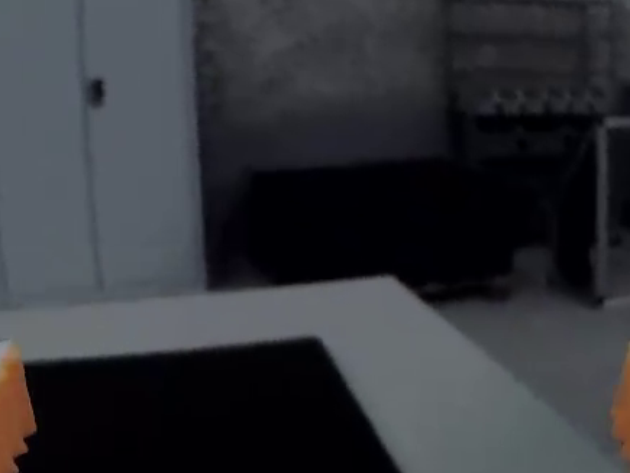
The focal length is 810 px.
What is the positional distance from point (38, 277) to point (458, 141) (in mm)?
2252

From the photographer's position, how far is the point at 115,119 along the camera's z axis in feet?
11.275

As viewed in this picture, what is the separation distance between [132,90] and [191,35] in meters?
0.357

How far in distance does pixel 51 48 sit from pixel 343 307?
8.754 feet

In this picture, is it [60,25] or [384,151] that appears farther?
[384,151]

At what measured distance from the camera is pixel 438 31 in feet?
13.732

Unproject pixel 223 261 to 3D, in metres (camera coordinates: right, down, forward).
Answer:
(-0.480, 0.130, 4.222)

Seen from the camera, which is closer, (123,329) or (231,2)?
(123,329)

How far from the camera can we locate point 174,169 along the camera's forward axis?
355.2 cm

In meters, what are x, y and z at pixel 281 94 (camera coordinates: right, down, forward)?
(-0.172, -0.736, 4.120)

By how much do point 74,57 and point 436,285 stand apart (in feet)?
6.197

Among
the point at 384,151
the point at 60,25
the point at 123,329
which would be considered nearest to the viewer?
the point at 123,329

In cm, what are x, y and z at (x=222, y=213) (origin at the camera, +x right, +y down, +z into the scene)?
(-48.5, -12.1, 420.0)

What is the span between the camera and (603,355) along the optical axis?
8.928 feet

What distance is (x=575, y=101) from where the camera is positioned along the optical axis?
408.2 cm

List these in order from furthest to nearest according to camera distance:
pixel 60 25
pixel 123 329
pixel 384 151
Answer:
1. pixel 384 151
2. pixel 60 25
3. pixel 123 329

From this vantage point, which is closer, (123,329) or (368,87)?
(123,329)

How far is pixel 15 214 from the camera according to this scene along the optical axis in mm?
3459

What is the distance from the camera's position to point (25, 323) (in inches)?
41.65

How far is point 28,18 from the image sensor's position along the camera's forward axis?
3.238 m

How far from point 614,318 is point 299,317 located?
240.8cm

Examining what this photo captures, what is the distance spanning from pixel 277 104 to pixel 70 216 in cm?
125.4

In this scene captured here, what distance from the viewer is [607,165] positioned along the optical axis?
3.277 m
